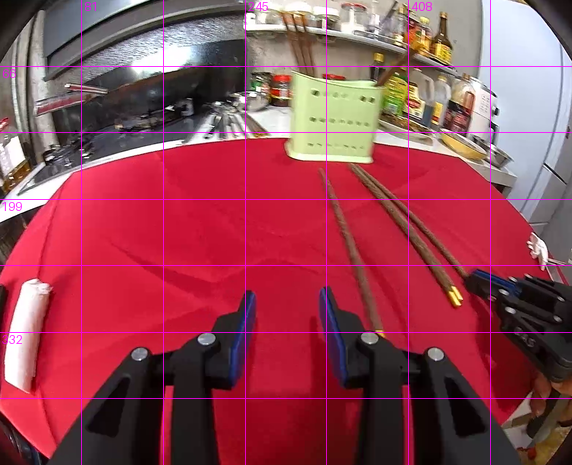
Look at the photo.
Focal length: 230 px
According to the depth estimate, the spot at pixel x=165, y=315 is 14 cm from the camera.
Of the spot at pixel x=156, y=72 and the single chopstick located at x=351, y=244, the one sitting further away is the spot at pixel x=156, y=72.
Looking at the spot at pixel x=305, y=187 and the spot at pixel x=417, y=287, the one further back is the spot at pixel x=305, y=187.
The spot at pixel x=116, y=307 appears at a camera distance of 14 cm.
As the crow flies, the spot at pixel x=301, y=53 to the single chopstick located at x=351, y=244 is 24 cm.
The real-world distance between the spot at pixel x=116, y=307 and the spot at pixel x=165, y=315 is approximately 5 cm.
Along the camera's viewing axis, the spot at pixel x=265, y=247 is 20 cm out.
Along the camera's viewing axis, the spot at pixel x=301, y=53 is 22 cm out.
